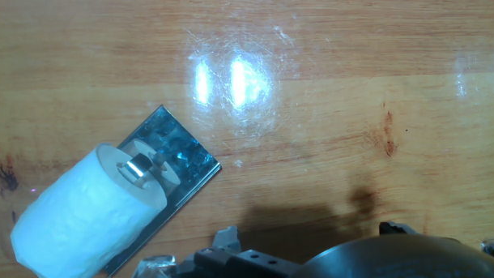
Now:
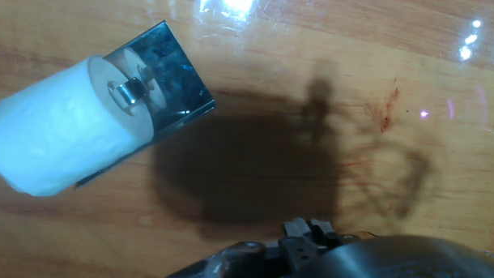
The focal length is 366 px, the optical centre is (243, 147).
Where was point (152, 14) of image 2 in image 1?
[151, 103]
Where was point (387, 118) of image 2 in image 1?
[389, 141]
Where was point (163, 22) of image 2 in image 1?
[161, 106]
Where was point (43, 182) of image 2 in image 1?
[70, 269]
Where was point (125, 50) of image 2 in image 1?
[135, 141]
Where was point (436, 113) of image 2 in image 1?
[436, 124]
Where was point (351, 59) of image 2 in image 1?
[336, 96]
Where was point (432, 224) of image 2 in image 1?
[476, 240]
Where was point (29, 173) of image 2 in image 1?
[56, 261]
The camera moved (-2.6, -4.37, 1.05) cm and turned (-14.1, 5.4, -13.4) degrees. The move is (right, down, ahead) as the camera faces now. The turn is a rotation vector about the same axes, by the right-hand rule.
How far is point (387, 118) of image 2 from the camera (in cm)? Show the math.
Same point in image 1: (389, 141)
Lens distortion: small
With the camera's turn undone = (389, 141) rotated by (14.1, -5.4, 13.4) degrees = (361, 82)
Parallax in y = 82 - 118 = -36 px
Pixels from centre = 82 - 147 = -65 px
Depth = (focal length * move down - pixels from centre * move ahead) / parallax = (366 * (-4.37) - (-65) * 1.05) / (-36) = (-1599.42 - (-68.25)) / (-36) = -1531.17 / (-36) = 42.5 cm
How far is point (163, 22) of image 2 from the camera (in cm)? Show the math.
Same point in image 1: (161, 106)
Lens distortion: small
With the camera's turn undone = (161, 106) rotated by (14.1, -5.4, 13.4) degrees = (141, -16)
Parallax in y = -16 - 22 = -38 px
Pixels from centre = -16 - 147 = -163 px
Depth = (focal length * move down - pixels from centre * move ahead) / parallax = (366 * (-4.37) - (-163) * 1.05) / (-38) = (-1599.42 - (-171.15)) / (-38) = -1428.27 / (-38) = 37.6 cm
